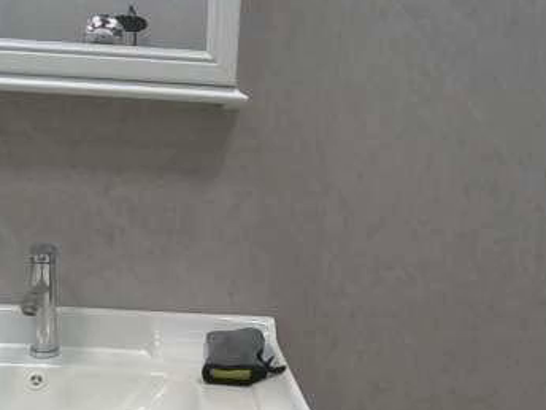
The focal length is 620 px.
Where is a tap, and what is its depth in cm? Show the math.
Pixel: (40, 304)
Endpoints: (37, 245), (41, 358)
Size in the image = √((41 − 37)² + (358 − 245)²) = 113 px
True size ≈ 19.8 cm
Distance from the camera = focal length × true size ÷ size in the image = 620 × 19.8 ÷ 113 = 108.6 cm
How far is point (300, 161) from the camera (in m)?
1.080
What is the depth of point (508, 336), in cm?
115.9
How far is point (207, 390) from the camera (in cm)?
95.0
